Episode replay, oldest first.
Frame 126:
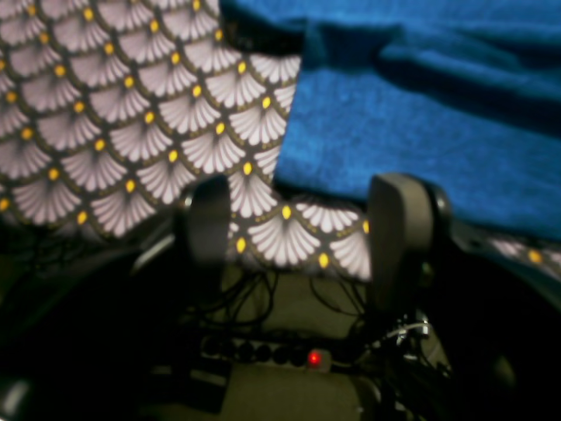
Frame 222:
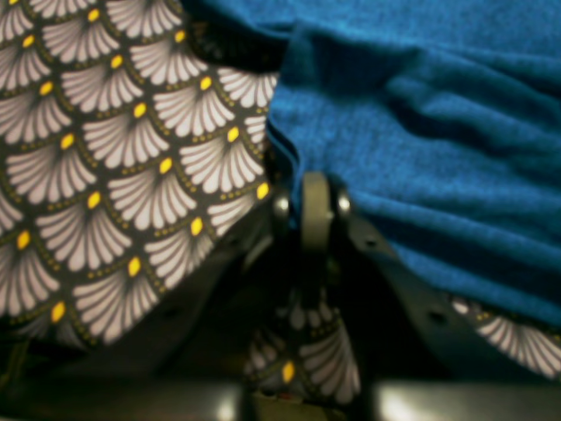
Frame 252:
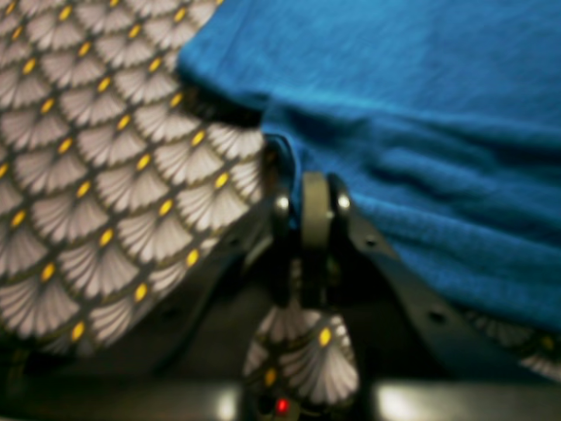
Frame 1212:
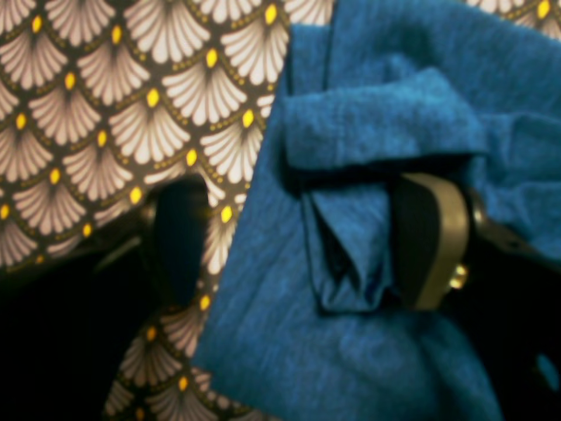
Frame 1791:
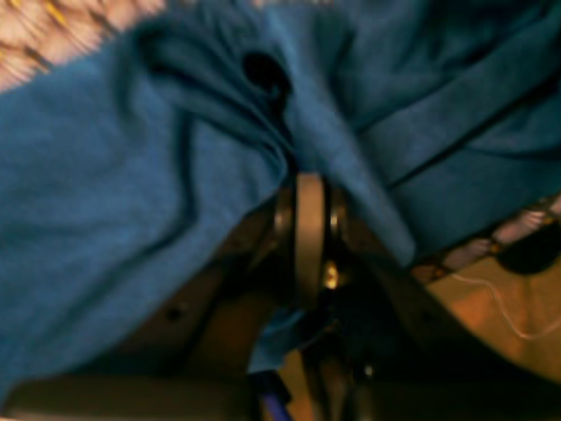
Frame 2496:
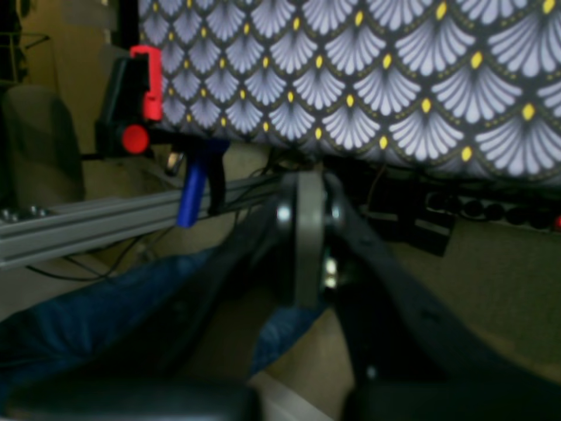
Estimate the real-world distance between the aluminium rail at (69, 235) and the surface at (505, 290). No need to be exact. 100 centimeters
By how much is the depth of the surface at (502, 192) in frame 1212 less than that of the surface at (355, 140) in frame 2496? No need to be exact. 7 centimeters
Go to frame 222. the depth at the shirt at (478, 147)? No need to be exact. 12 centimeters
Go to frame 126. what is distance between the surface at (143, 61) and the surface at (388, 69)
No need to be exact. 14 centimeters
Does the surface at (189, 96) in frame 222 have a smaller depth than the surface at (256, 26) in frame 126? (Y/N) Y
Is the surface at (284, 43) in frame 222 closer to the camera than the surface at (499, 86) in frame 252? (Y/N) Y
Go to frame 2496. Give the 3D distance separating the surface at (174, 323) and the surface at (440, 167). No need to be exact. 14 centimeters
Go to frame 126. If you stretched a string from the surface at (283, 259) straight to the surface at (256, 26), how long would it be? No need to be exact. 14 centimeters
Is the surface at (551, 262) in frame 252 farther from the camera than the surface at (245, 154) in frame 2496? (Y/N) N
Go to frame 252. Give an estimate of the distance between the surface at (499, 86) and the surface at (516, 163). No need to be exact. 5 centimeters
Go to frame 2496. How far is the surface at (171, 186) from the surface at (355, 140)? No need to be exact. 137 centimeters
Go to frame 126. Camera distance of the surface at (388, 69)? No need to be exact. 17 centimeters
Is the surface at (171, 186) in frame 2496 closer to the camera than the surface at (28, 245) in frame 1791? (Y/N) N
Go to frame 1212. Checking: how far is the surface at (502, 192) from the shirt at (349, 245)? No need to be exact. 5 centimeters
